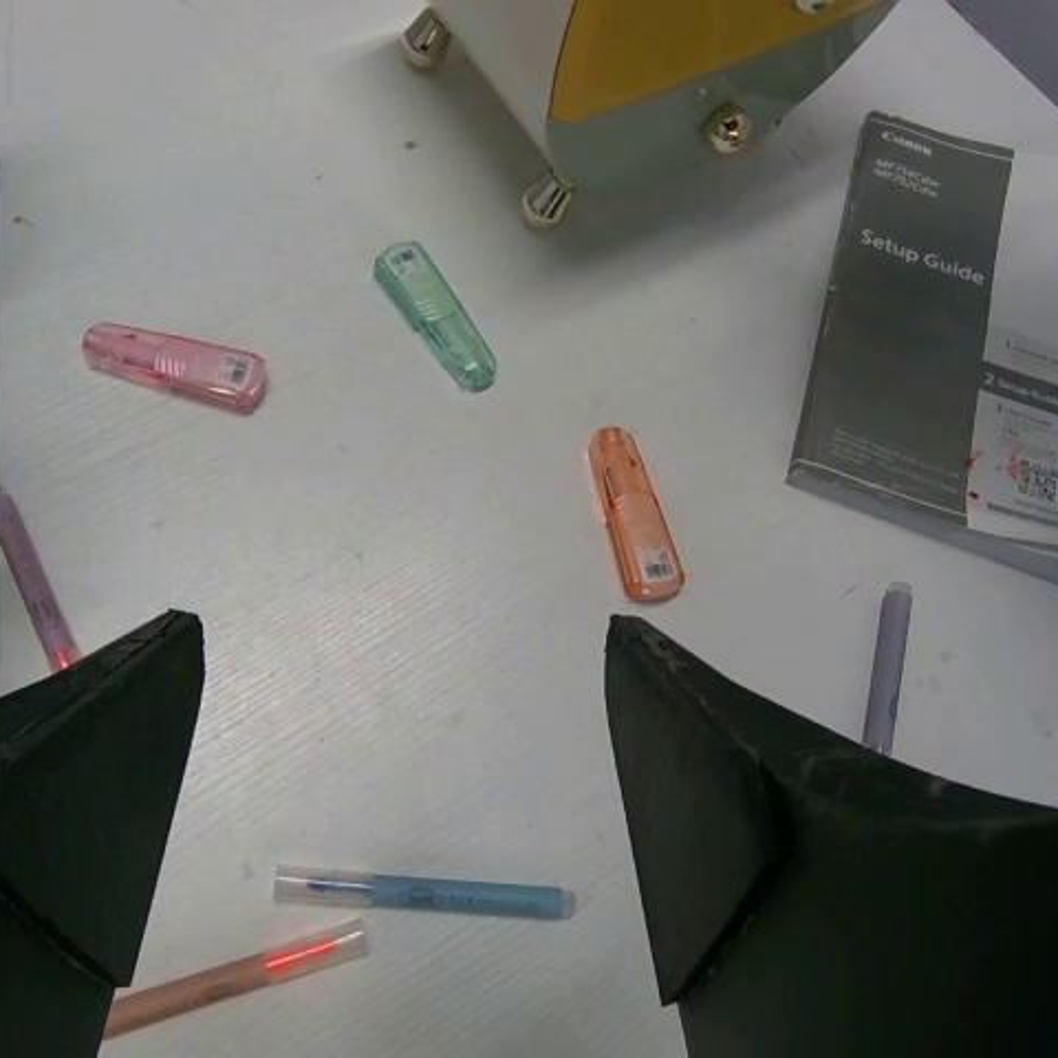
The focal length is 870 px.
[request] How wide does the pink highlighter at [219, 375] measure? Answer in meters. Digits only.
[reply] 0.026
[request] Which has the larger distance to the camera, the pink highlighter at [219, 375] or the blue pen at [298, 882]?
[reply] pink highlighter
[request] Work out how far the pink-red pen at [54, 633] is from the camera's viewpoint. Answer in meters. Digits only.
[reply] 0.356
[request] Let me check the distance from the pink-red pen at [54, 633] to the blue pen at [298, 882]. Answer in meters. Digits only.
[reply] 0.142
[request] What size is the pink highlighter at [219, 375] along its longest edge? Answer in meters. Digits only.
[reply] 0.087
